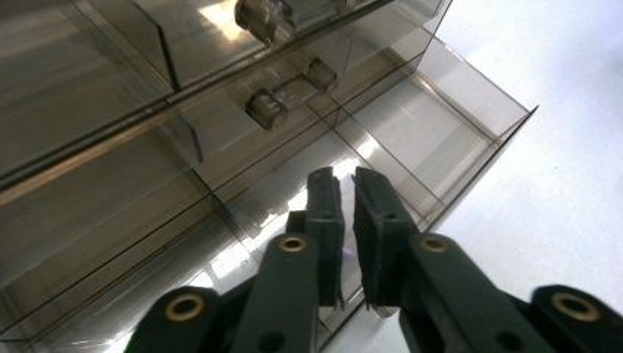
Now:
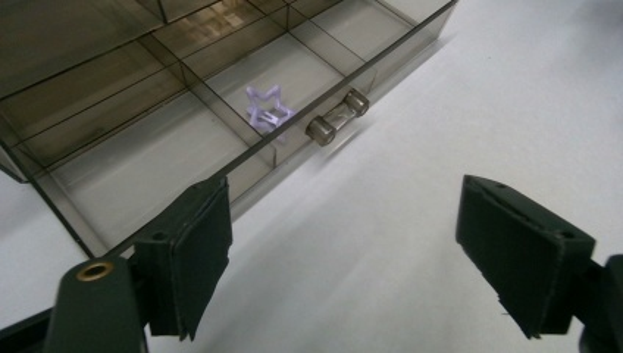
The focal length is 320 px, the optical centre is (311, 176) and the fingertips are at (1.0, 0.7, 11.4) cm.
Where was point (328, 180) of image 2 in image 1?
[383, 349]
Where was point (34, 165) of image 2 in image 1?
[24, 344]
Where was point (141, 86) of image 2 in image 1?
[163, 227]
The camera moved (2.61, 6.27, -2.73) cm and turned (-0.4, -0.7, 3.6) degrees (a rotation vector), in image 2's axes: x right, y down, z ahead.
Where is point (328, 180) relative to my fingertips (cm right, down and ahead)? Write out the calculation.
Same point in image 1: (383, 349)
Lens distortion: small
With the camera's turn undone = (383, 349) rotated by (0.4, 0.7, -3.6) degrees = (398, 342)
Parallax in y = 342 - 180 = 162 px
Pixels from centre = 342 - 176 = 166 px
Depth = (focal length * move down - pixels from centre * move ahead) / parallax = (320 * 6.27 - 166 * (-2.73)) / 162 = (2006.4 - (-453.18)) / 162 = 2459.58 / 162 = 15.2 cm
Right of the camera = (x - centre x) * depth / focal length = (328 - 311) * 15.2 / 320 = 0.8 cm
Down from the camera = (y - centre y) * depth / focal length = (180 - 176) * 15.2 / 320 = 0.2 cm
From the fingertips = (right, down, depth) - fingertips = (0.8, 0.2, 15.2) - (1.0, 0.7, 11.4) = (-0.2, -0.5, 3.8) cm
Is that point where the fingertips would close? no
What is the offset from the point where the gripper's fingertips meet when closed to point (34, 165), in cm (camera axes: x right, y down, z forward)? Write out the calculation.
Same point in image 1: (24, 344)
Lens distortion: small
With the camera's turn undone = (24, 344) rotated by (0.4, 0.7, -3.6) degrees = (43, 357)
Parallax in y = 357 - 165 = 192 px
Pixels from centre = 357 - 176 = 181 px
Depth = (focal length * move down - pixels from centre * move ahead) / parallax = (320 * 6.27 - 181 * (-2.73)) / 192 = (2006.4 - (-494.13)) / 192 = 2500.53 / 192 = 13.0 cm
Right of the camera ≈ -11.4 cm
Down from the camera ≈ -0.5 cm
From the fingertips = (right, down, depth) - fingertips = (-11.4, -0.5, 13.0) - (1.0, 0.7, 11.4) = (-12.4, -1.2, 1.6) cm
Is that point where the fingertips would close? no
